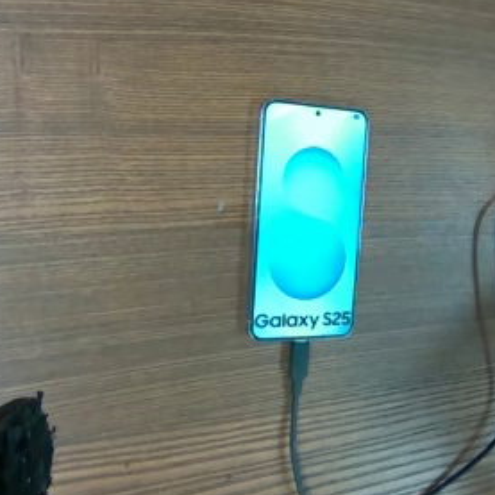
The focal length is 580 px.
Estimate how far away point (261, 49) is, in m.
0.345
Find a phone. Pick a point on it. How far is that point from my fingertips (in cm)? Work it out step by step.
Where the fingertips would meet: pixel (326, 434), depth ≈ 9.5 cm
Phone: pixel (313, 136), depth ≈ 35.5 cm
Forward = object depth − fingertip depth = 35.5 − 9.5 = 26.0 cm
Right of the fingertips ≈ -1.1 cm
Down from the fingertips ≈ -9.0 cm
Straight-line distance = √(forward² + right² + down²) = √(26.0² + (-1.1)² + (-9.0)²) = 27.5 cm
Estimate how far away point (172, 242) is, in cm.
33.5
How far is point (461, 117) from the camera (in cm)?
40.9
